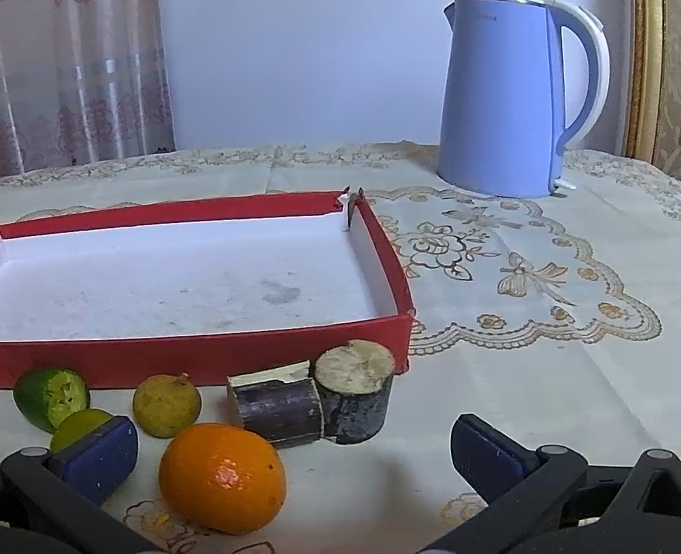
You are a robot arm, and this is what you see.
Q1. For this image, determine the depth of the blue kettle @ x=514, y=99.
Options: 48.0cm | 73.3cm
A1. 48.0cm

Q2. distance the red tray @ x=144, y=356 and the blue kettle @ x=514, y=99
Options: 21.1cm | 45.3cm | 9.8cm | 97.3cm
A2. 45.3cm

Q3. Compute the depth of the red tray @ x=144, y=356 in camera coordinates.
Options: 75.2cm | 21.0cm | 39.7cm
A3. 21.0cm

Q4. What is the true 3D distance from the spot at x=184, y=503 to the spot at x=627, y=249?
Options: 41.8cm | 91.6cm
A4. 41.8cm

Q5. Is the spot at x=627, y=249 or the spot at x=211, y=415 the nearer one?
Options: the spot at x=627, y=249 | the spot at x=211, y=415
A5. the spot at x=211, y=415

Q6. Find the distance between the spot at x=140, y=153 and the camera.
Options: 214.6cm | 131.4cm
A6. 131.4cm

Q7. Where along the depth axis is the spot at x=116, y=385, counting from the camera?
Options: 10.5cm | 21.7cm
A7. 21.7cm

Q8. Which of the spot at x=184, y=503 and the spot at x=356, y=129 is at the greater distance from the camera?
Options: the spot at x=356, y=129 | the spot at x=184, y=503
A8. the spot at x=356, y=129

